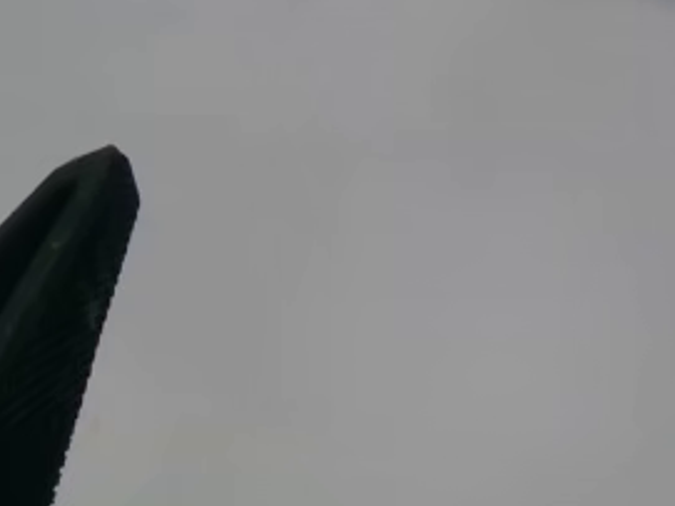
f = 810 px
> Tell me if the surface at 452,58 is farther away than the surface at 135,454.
yes
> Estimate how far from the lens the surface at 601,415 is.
26.0 centimeters
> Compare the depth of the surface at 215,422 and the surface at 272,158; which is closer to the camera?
the surface at 215,422
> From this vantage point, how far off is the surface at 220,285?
30.3 centimeters
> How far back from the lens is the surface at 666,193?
33.3 centimeters
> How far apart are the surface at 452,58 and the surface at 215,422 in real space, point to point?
23.1 centimeters
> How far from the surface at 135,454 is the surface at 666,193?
23.2 centimeters
